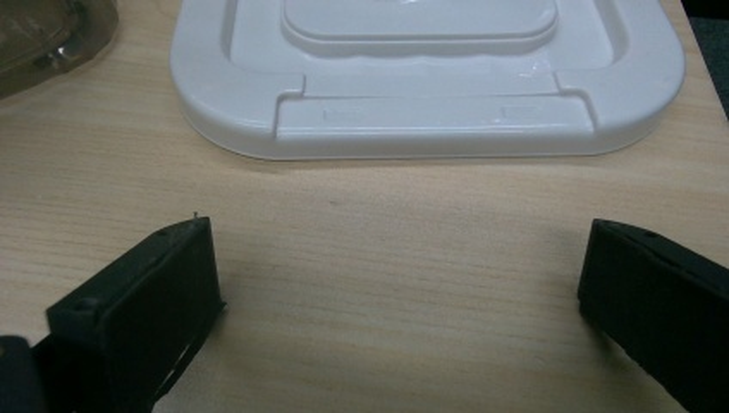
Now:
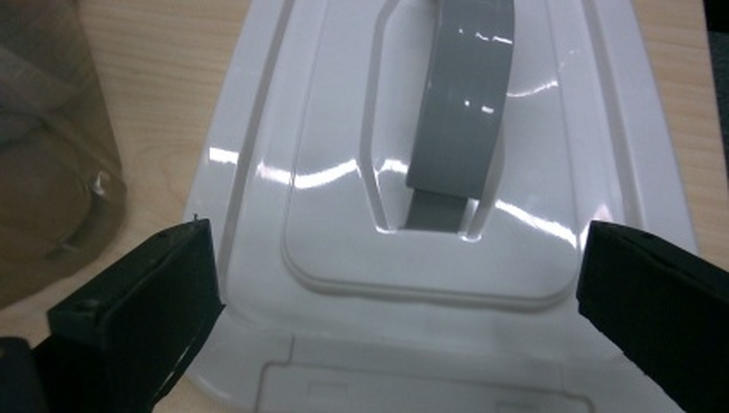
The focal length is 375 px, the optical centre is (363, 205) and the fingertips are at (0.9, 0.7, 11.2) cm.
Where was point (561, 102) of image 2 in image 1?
out of view
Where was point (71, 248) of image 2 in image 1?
[62, 54]
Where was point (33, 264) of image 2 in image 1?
[24, 68]
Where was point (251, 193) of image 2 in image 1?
out of view
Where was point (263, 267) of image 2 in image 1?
[265, 42]
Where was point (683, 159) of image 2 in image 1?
out of view
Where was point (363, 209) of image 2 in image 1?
out of view
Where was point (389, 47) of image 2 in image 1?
out of view
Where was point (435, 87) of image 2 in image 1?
out of view
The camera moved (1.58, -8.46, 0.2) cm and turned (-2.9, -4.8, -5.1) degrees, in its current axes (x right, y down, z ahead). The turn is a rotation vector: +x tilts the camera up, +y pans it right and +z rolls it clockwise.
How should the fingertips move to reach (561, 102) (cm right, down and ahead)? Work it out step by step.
Same point in image 1: out of view, so can't triangulate
Depth by eye ~ 14.5 cm
Right of the camera = (x - centre x) * depth / focal length = (561 - 363) * 14.5 / 375 = 7.7 cm
Down from the camera = (y - centre y) * depth / focal length = (102 - 205) * 14.5 / 375 = -4.0 cm
From the fingertips = (right, down, depth) - fingertips = (7.7, -4.0, 14.5) - (0.9, 0.7, 11.2) = (6.8, -4.7, 3.3) cm
Between the fingers? no
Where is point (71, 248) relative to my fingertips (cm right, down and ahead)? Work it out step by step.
Same point in image 1: (62, 54)
Lens distortion: small
Without the rotation = (62, 54) rotated by (2.9, 4.8, 5.1) degrees = (119, 17)
Shift in y = 17 - 248 = -231 px
Pixels from centre = 17 - 205 = -188 px
Depth = (focal length * move down - pixels from centre * move ahead) / shift = (375 * (-8.46) - (-188) * 0.2) / (-231) = (-3172.5 - (-37.6)) / (-231) = -3134.9 / (-231) = 13.6 cm
Right of the camera ~ -10.8 cm
Down from the camera ~ 1.6 cm
From the fingertips = (right, down, depth) - fingertips = (-10.8, 1.6, 13.6) - (0.9, 0.7, 11.2) = (-11.7, 0.9, 2.4) cm
Between the fingers? no
